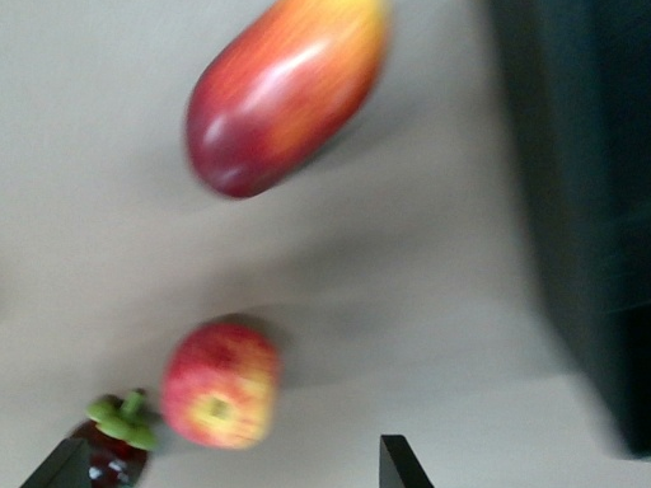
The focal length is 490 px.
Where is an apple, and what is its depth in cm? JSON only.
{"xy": [220, 380], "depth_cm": 27.4}
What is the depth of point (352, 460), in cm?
37.6
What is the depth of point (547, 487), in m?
0.38
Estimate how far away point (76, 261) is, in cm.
31.3
